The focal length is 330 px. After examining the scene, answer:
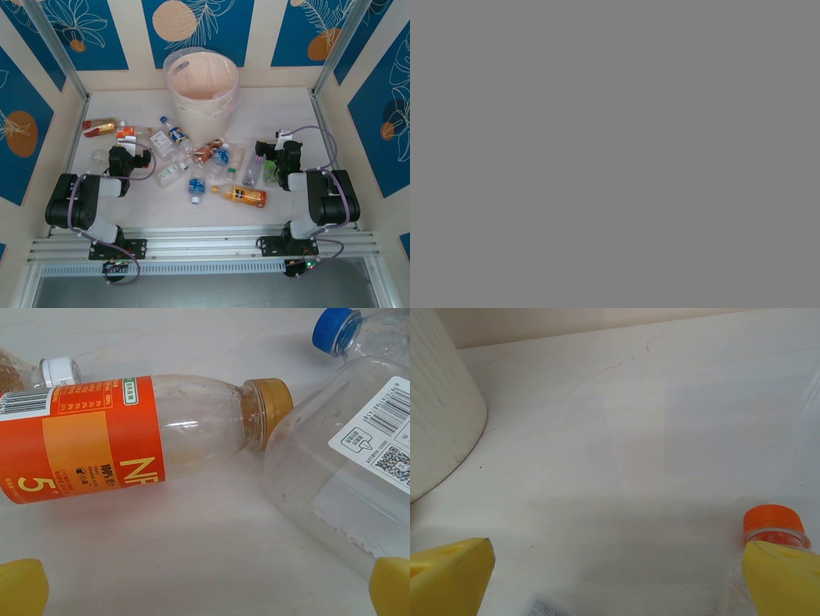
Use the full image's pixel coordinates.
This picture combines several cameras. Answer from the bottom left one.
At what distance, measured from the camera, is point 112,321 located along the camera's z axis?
0.309 m

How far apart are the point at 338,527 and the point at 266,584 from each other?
0.135ft

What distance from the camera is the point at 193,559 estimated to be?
160 millimetres

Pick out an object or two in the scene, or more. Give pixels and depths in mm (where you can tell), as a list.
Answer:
- larger clear bottle [385,453]
- orange-labelled bottle [102,442]: 147 mm

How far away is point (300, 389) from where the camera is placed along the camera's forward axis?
22.8 cm

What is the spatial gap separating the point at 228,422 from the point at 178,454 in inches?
1.27

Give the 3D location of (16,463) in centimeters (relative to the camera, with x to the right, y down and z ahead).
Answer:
(-8.3, 0.1, 14.3)

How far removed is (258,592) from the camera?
0.148 meters

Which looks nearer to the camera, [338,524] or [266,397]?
[338,524]

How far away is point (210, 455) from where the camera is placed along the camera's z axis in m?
0.177

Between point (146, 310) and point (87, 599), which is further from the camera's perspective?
point (146, 310)

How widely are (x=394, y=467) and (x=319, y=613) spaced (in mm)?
69

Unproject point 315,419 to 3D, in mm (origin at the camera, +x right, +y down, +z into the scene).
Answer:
(50, -20, 149)

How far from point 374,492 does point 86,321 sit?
30.1 centimetres

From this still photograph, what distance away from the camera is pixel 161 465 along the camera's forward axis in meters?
0.159

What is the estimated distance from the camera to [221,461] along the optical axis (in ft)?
0.610

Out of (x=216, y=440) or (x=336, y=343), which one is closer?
(x=216, y=440)

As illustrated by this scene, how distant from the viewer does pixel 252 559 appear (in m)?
0.157
